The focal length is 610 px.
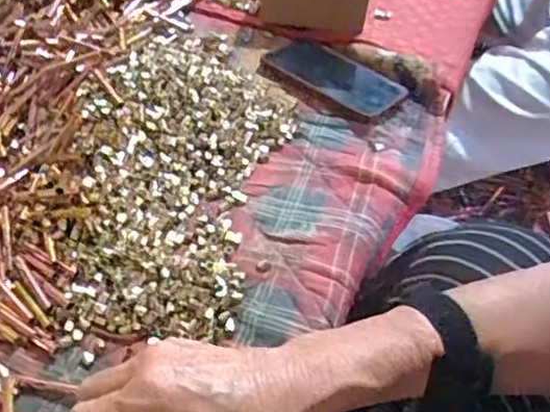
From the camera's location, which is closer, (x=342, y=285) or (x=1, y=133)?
(x=342, y=285)

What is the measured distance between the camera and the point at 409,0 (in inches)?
32.48

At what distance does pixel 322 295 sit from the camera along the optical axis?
0.48 meters

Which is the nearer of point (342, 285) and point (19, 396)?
point (19, 396)

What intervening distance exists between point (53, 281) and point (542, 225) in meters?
0.99

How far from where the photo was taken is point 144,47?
0.69 meters

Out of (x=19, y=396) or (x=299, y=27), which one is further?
(x=299, y=27)

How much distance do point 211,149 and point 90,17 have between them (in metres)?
0.25

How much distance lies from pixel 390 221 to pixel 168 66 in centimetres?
26.4

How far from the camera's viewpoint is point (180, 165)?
0.56 meters

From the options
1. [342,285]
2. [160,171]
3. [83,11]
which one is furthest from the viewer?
[83,11]

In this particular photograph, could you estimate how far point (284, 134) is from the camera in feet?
1.99

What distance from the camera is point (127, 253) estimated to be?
485 mm

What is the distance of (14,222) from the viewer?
0.51 m

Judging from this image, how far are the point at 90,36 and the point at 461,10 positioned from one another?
19.20 inches

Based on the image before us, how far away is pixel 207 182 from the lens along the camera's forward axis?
563 mm

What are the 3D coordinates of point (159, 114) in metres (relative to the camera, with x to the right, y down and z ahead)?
(-0.109, -0.086, 0.573)

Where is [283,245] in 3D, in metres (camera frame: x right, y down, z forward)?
(0.007, 0.033, 0.516)

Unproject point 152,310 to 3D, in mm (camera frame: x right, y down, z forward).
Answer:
(-93, 80, 458)

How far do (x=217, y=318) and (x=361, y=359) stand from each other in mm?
173

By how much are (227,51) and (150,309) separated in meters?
0.36

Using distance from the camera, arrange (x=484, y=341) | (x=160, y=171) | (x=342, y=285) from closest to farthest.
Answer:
(x=484, y=341), (x=342, y=285), (x=160, y=171)

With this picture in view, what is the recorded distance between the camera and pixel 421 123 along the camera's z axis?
64.4cm
